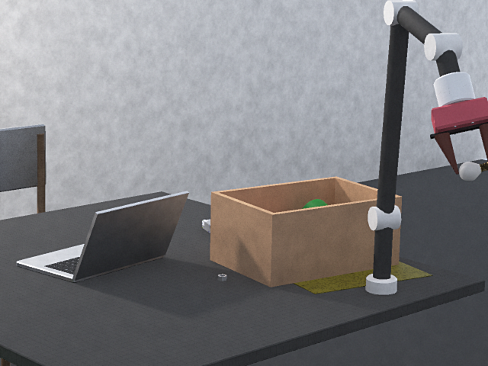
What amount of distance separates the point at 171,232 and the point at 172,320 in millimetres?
463

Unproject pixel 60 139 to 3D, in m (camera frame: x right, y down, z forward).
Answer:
(-0.860, -0.206, 6.009)

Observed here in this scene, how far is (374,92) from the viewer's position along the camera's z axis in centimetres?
743.2

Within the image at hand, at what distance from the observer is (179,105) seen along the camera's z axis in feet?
21.196

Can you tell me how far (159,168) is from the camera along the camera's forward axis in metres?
6.445

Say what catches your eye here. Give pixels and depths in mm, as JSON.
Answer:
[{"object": "laptop", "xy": [116, 241], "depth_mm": 2951}]

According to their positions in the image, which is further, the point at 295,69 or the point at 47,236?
the point at 295,69

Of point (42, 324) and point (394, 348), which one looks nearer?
point (42, 324)

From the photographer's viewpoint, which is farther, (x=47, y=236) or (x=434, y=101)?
(x=434, y=101)

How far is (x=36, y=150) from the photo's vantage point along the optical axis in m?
4.248

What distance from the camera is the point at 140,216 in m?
2.965

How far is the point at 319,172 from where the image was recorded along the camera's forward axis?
23.734ft

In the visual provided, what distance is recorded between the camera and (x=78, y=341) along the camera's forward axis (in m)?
2.537

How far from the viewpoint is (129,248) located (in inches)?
118.41

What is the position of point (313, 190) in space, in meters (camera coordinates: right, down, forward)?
(0.177, 0.018, 3.250)

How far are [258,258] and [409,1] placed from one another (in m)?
0.682

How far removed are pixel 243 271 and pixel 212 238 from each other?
0.485ft

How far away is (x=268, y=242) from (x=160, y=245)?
0.325m
